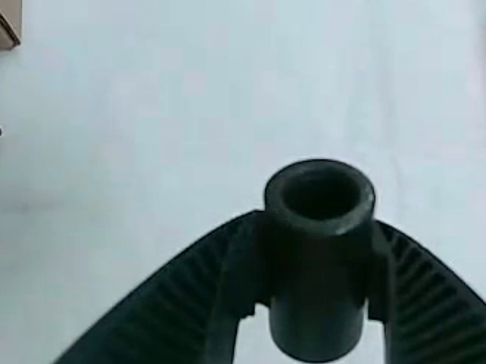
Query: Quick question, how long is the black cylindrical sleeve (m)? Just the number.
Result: 0.043
